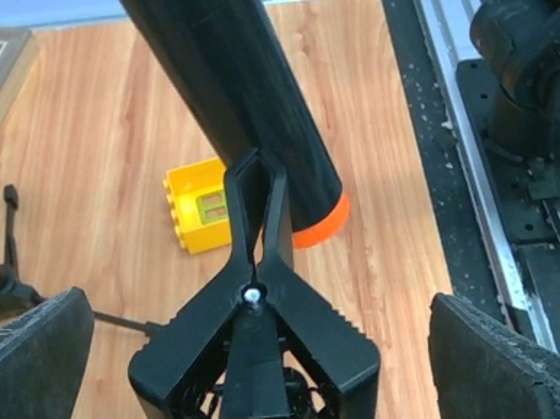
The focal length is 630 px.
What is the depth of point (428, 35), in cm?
62.8
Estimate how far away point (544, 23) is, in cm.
40.7
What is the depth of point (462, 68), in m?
0.578
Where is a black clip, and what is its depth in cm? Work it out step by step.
Location: (257, 316)
Edges: (132, 385), (313, 291)
Span in the image = √((313 - 132)² + (385 - 291)²) = 204 px
Actual span ≈ 4.3 cm
Depth = focal length × actual span / span in the image = 630 × 4.3 / 204 = 13.3 cm
